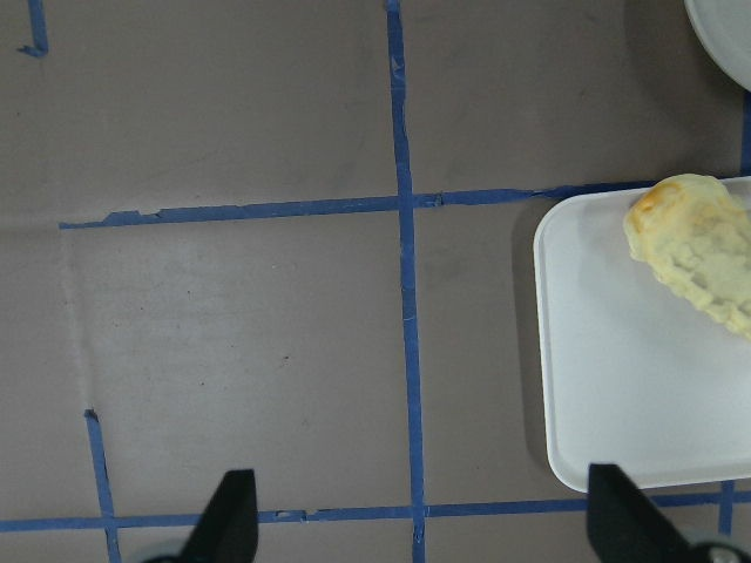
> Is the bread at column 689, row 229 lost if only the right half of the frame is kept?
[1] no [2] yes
1
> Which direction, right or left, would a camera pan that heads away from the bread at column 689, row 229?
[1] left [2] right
1
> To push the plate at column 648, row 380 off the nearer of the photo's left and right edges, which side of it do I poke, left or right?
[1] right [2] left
2
